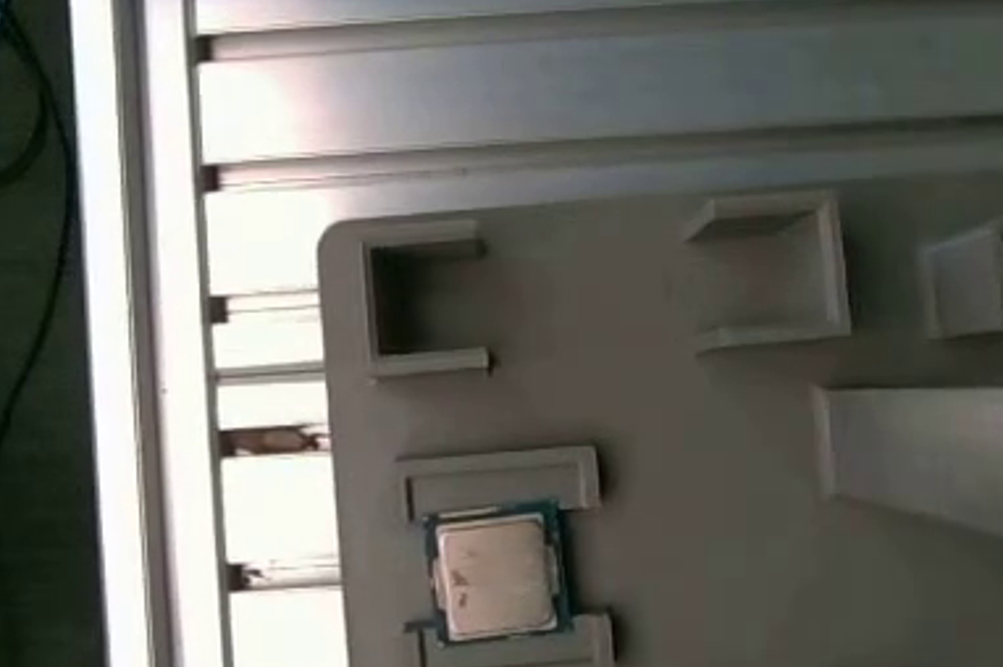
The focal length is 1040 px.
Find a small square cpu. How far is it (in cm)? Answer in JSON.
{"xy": [497, 560], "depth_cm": 28.9}
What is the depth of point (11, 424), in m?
1.145
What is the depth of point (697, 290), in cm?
30.5
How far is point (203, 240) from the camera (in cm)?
31.4
